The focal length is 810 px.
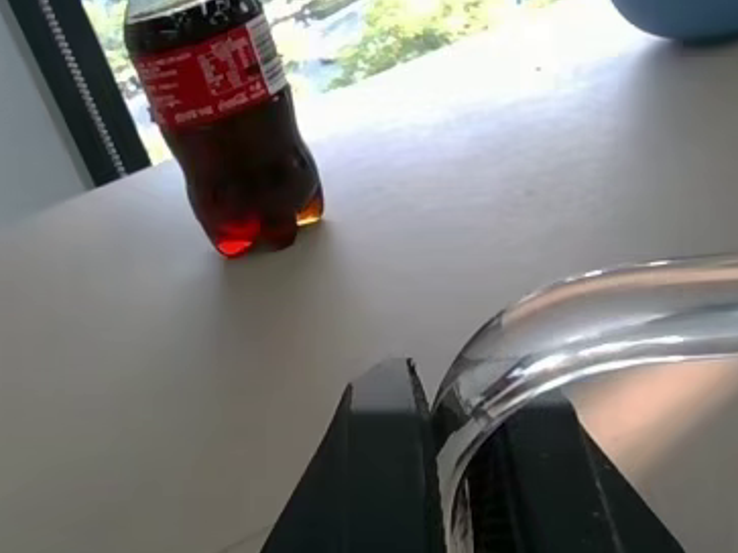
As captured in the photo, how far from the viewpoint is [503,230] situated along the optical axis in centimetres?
32.8

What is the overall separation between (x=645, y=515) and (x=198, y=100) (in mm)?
303

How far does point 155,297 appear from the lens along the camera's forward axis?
0.371 m

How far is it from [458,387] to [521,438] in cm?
1.2

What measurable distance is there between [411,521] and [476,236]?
0.888 ft

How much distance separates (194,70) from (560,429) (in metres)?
0.293

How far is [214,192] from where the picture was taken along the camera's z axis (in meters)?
0.358

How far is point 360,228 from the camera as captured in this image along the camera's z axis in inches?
14.72

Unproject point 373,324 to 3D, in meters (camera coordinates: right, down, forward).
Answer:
(0.002, 0.018, 0.291)

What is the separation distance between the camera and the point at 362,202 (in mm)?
398

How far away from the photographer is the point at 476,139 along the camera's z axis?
0.423 meters

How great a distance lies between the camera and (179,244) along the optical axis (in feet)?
1.379

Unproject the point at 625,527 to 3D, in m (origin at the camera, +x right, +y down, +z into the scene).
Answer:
(0.022, 0.021, 0.067)

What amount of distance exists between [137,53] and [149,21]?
14 millimetres

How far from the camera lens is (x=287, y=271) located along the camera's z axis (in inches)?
14.05

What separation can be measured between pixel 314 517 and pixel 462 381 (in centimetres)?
2.4

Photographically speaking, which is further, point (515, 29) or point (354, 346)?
point (515, 29)

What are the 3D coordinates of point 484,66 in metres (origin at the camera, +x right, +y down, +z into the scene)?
(0.075, -0.135, 0.535)

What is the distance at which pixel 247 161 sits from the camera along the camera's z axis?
353mm
